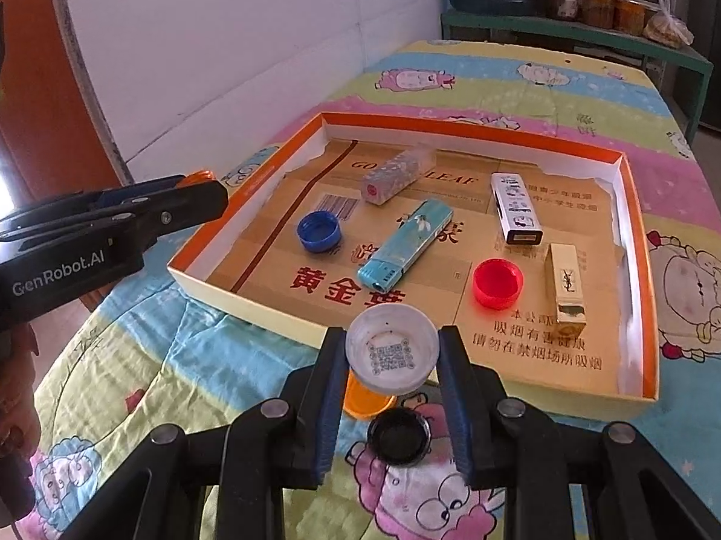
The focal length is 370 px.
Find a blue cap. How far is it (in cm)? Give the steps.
Position in the image: (319, 232)
Edges: (299, 238), (338, 225)
Size in the image = sqrt((338 - 299)**2 + (238 - 225)**2) = 41 px
Actual size ~ 3.0 cm
Depth = focal length * actual size / size in the image = 370 * 3.0 / 41 = 27.1 cm
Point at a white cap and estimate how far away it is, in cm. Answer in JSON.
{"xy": [393, 341], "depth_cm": 11.8}
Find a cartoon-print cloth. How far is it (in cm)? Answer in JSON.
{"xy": [155, 357], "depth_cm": 20.5}
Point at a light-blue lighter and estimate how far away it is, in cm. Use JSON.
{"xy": [399, 251], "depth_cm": 23.9}
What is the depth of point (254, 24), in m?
0.344
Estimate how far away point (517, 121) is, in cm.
38.6
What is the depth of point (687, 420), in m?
0.144
